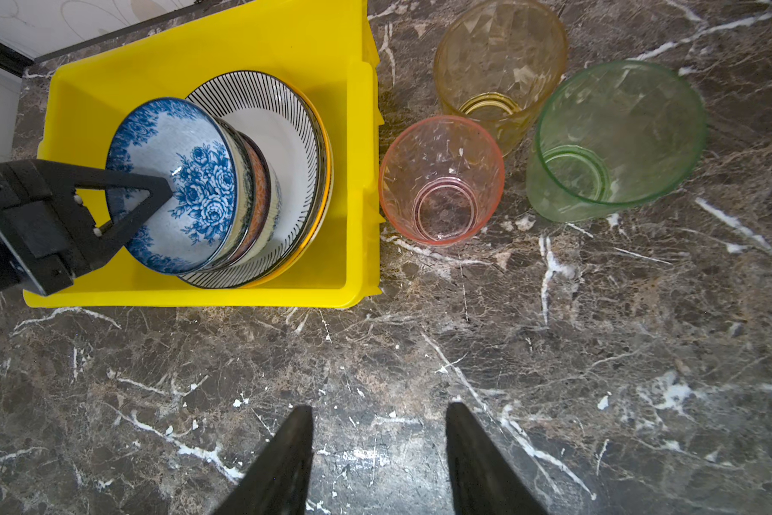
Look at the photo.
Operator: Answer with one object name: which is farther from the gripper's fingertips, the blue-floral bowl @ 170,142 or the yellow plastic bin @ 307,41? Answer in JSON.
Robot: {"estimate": "yellow plastic bin"}
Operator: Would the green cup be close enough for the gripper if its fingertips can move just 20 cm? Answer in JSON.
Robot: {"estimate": false}
